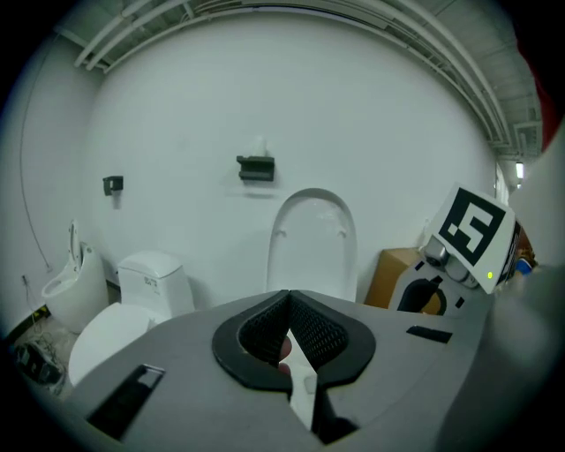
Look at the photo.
- sensor-to-raised lid at (312, 243) distance: 52.5 cm
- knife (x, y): not in frame
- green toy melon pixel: can't see any green toy melon
- the spot at pixel (280, 225) distance from lens: 49.7 cm
